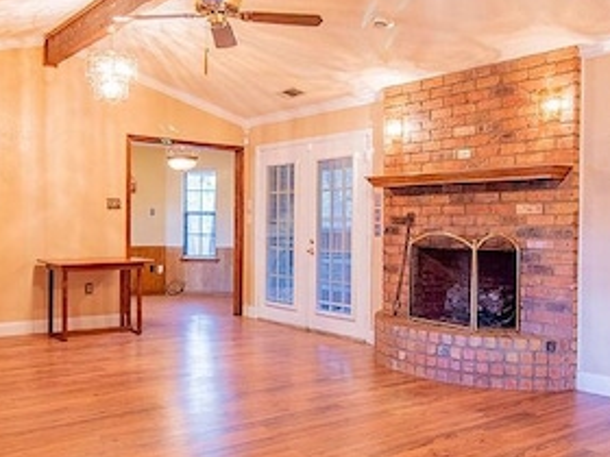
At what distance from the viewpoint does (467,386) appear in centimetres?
486

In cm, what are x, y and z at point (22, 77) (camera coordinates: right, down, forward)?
(-284, -151, 656)

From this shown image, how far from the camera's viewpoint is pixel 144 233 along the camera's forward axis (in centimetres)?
1082

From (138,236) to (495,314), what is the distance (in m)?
6.93

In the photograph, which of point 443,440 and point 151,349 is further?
point 151,349

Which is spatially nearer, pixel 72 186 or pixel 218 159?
pixel 72 186

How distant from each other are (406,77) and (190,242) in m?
5.85

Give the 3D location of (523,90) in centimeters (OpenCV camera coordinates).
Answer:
(163, -103, 518)

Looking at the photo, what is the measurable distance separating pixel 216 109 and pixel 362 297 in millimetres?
2932

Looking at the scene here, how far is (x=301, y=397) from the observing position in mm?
4451

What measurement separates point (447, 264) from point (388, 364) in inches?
40.5

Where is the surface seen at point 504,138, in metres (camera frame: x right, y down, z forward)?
(1.52, -0.69, 5.30)

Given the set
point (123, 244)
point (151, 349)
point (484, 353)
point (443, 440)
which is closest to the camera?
point (443, 440)

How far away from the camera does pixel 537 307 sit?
16.6 ft

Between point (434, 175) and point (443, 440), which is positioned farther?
point (434, 175)

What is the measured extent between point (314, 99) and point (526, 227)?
2873mm

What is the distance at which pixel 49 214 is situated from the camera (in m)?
6.77

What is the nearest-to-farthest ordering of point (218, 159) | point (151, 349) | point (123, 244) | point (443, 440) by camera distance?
point (443, 440), point (151, 349), point (123, 244), point (218, 159)

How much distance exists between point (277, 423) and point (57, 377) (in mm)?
1926

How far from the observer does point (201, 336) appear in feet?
22.0

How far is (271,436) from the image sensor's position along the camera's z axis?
3609mm

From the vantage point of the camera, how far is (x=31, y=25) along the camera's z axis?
5790mm

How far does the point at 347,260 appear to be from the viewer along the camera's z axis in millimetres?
6958
